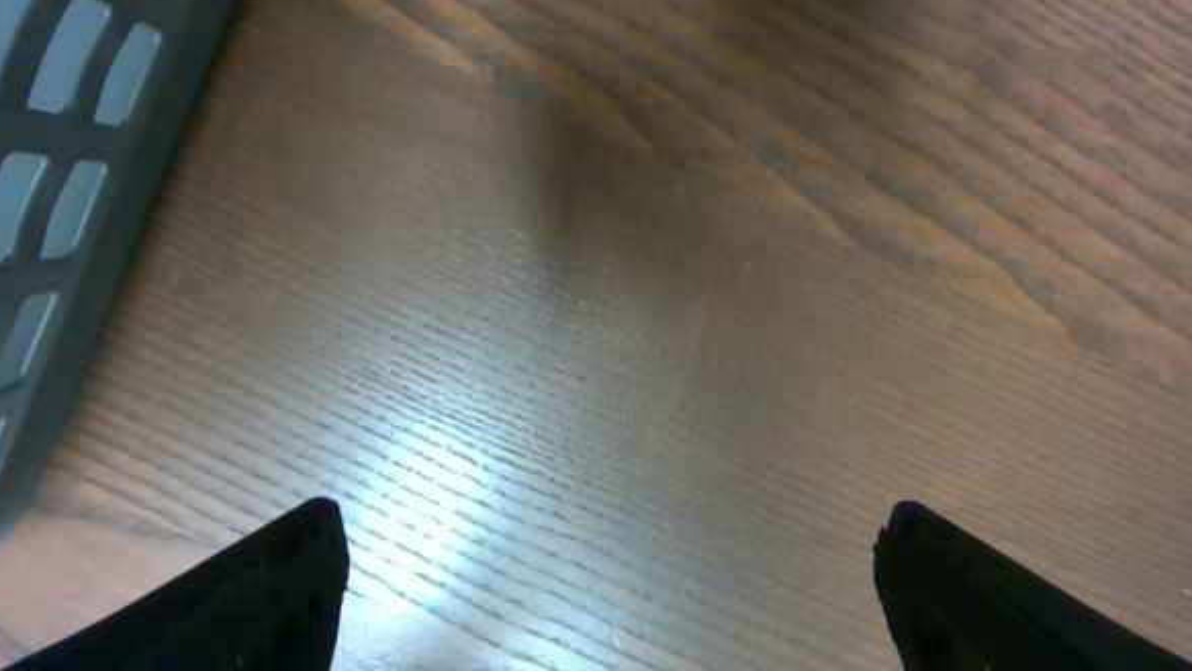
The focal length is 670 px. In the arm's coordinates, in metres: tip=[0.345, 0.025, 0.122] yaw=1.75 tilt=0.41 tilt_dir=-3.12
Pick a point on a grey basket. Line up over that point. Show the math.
Grey basket: pixel (86, 13)
Where the gripper would land: (577, 380)
Error right in the image ≈ -0.108 m
Error up in the image ≈ 0.091 m
Image right, in the arm's axes = (cos(yaw), sin(yaw)) = (cos(1.75), sin(1.75)) = (-0.178, 0.984)
Image up, in the arm's axes = (-sin(yaw), cos(yaw)) = (-0.984, -0.178)
Move = error right × image right + error up × image up = -0.108 × (-0.178, 0.984) + 0.091 × (-0.984, -0.178) = (-0.070, -0.122) m
Target = tip + move = (0.345, 0.025) + (-0.070, -0.122) = (0.275, -0.097) m
Length of the move = √((-0.070)² + (-0.122)²) = 0.141 m
Lined up before the move (within 0.02 m)? 0.141 ≥ 0.02, so no
